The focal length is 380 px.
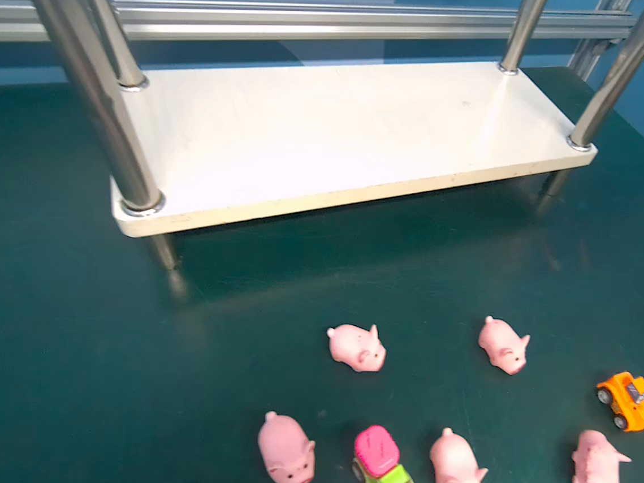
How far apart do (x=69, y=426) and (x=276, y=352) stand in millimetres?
141

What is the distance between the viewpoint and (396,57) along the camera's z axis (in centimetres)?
59.5

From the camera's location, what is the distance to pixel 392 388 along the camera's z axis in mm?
297

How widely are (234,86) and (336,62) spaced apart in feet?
0.678

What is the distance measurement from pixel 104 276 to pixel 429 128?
1.094 ft

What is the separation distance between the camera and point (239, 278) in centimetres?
36.0

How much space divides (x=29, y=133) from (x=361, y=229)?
0.353 m

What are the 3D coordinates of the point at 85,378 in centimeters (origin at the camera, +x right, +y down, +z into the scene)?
(-16.8, 9.5, 30.0)

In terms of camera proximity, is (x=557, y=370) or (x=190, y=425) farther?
(x=557, y=370)

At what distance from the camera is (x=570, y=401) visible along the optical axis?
29.1cm

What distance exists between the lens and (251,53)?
21.63 inches

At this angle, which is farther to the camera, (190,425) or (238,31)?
(238,31)

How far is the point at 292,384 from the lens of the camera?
298mm

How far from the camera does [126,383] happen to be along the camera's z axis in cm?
29.8

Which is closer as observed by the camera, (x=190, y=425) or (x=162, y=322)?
(x=190, y=425)

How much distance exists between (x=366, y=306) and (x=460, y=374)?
10.2 cm

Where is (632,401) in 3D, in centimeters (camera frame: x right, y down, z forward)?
(26.3, 12.5, 26.9)

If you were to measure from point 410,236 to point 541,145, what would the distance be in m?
0.181

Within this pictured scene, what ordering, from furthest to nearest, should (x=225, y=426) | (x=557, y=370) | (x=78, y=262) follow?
1. (x=78, y=262)
2. (x=557, y=370)
3. (x=225, y=426)

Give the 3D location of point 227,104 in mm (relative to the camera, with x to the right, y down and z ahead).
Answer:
(-86, -120, 409)

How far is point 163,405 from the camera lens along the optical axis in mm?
287

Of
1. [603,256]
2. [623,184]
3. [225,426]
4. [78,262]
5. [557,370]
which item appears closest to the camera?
[225,426]

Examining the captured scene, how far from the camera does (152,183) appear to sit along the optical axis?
1.021 feet
